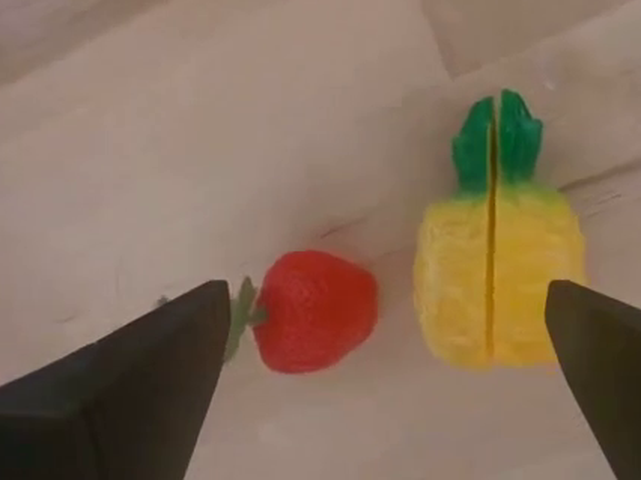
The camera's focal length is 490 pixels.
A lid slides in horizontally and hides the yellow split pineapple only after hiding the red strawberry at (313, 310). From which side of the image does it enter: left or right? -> Left.
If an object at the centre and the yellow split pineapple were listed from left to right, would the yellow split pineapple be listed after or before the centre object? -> After.
